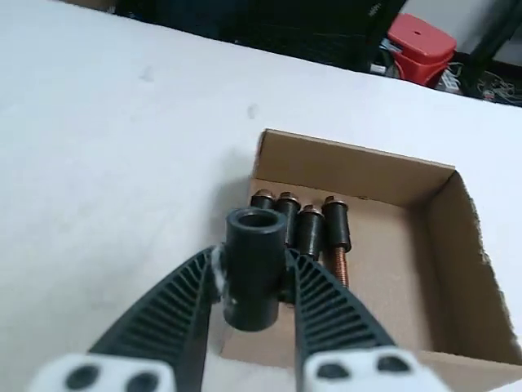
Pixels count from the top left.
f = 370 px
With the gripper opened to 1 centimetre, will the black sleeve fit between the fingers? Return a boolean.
False
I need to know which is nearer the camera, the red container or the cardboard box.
The cardboard box
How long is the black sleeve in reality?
Roughly 4 centimetres
